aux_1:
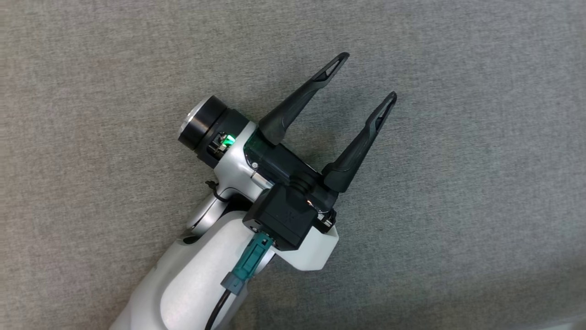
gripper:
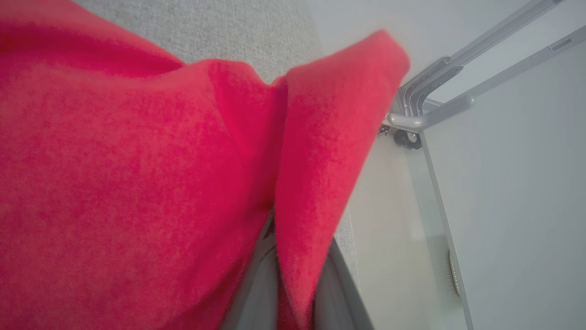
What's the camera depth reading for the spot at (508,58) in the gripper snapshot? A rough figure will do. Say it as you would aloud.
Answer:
fifty-four centimetres
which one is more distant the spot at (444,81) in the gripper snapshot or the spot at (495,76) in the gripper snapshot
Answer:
the spot at (444,81) in the gripper snapshot
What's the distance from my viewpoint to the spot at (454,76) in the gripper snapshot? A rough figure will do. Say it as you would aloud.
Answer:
sixty-six centimetres
